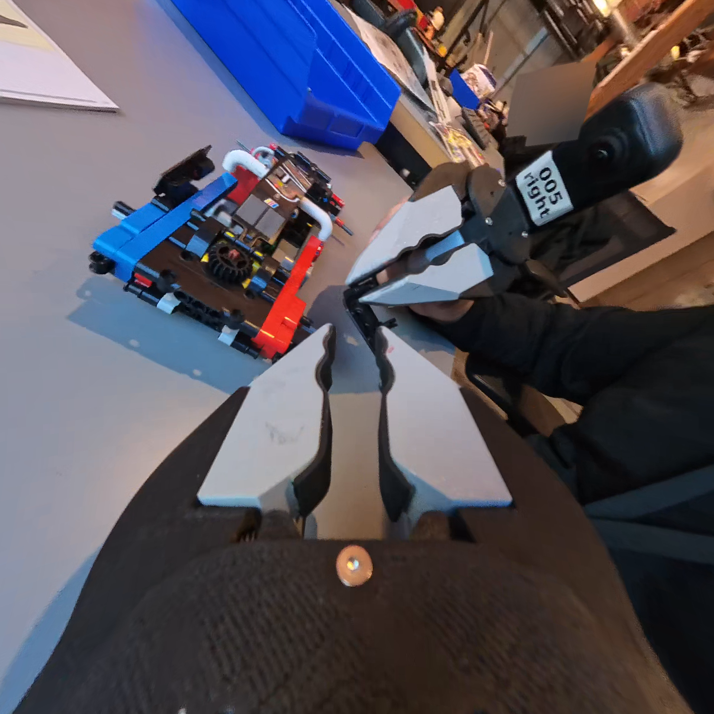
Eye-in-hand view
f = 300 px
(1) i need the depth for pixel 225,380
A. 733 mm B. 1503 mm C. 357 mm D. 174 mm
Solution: D
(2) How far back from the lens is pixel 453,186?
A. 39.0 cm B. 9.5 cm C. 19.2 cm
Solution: C
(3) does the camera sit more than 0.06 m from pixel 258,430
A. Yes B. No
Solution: A
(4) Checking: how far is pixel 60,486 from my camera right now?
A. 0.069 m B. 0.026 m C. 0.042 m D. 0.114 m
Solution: D
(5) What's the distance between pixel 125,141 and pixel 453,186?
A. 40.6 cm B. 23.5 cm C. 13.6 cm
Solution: B
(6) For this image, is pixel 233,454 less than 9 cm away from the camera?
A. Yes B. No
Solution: A
